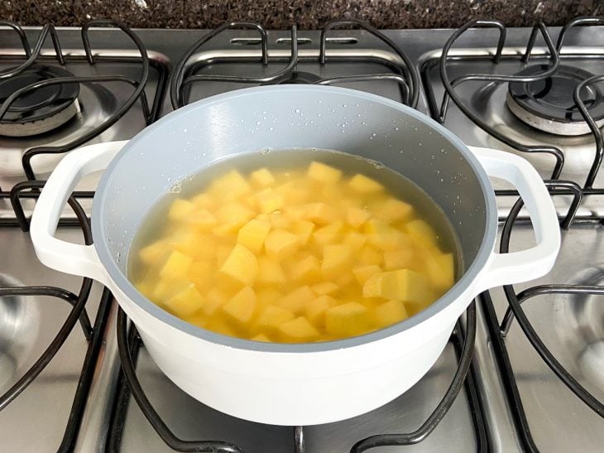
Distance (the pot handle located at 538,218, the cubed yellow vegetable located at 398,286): 10.6 cm
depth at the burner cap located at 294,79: 85.8 cm
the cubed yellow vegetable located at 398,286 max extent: 4.4 cm
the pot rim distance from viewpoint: 50.3 cm
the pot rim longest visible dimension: 22.6 cm
